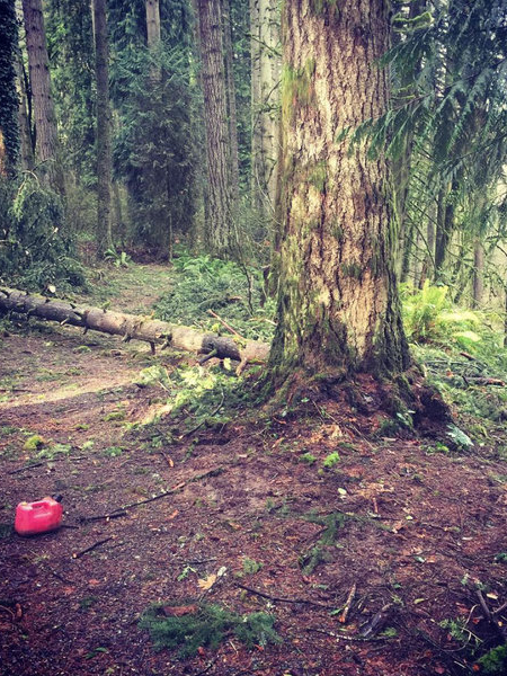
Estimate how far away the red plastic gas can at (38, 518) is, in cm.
322.3
